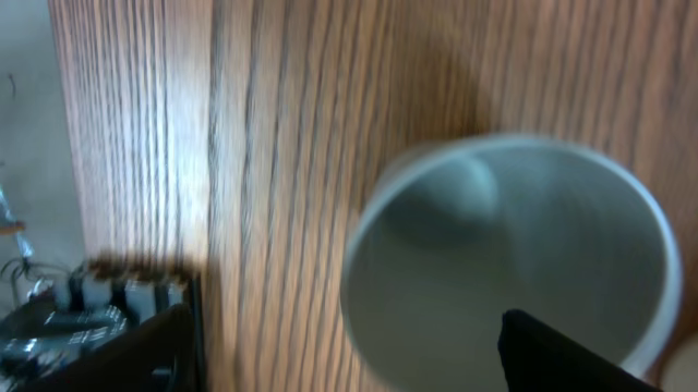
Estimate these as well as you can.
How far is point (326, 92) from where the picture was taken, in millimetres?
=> approx. 152 millimetres
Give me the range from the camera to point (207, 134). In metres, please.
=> approx. 0.158 metres
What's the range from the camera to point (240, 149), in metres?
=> approx. 0.159 metres
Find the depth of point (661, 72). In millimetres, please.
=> approx. 145 millimetres
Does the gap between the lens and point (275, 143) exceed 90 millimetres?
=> yep
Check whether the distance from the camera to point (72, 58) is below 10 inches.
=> yep
